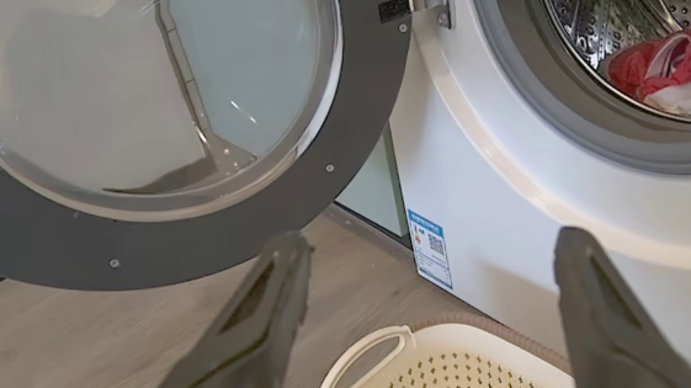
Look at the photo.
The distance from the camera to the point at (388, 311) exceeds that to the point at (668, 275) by 37 centimeters.
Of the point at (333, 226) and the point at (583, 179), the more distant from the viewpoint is the point at (333, 226).
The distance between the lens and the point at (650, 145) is 47 centimeters.
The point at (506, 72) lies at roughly 54 centimeters from the camera.
